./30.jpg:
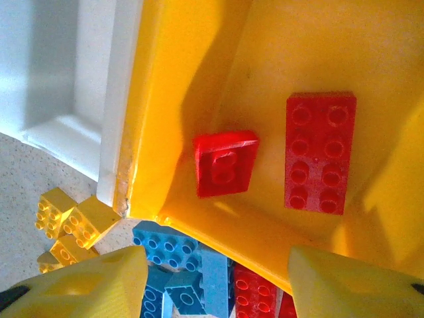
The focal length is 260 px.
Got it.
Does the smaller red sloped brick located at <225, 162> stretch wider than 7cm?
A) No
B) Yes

A

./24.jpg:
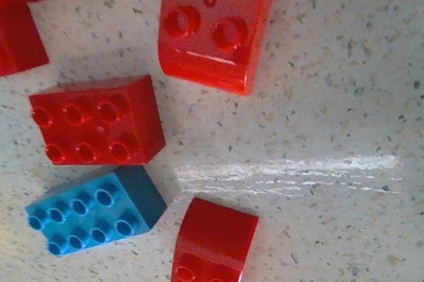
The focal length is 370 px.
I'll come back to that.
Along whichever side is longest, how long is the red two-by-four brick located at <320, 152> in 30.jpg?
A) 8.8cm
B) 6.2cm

B

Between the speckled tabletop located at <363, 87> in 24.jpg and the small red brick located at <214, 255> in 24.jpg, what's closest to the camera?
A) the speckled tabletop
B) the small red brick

A

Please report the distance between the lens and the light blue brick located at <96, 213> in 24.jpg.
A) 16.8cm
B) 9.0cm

A

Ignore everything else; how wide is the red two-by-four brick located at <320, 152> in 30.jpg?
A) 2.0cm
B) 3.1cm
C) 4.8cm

B

